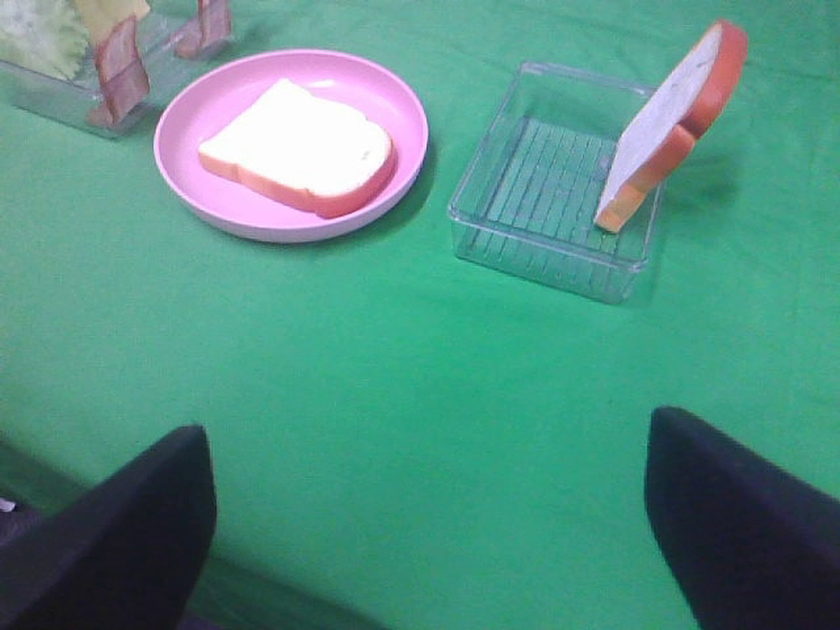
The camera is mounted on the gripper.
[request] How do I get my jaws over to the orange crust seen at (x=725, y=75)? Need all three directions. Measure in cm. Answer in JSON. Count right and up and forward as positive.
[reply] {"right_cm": 19.0, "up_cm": 5.2, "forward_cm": 31.3}
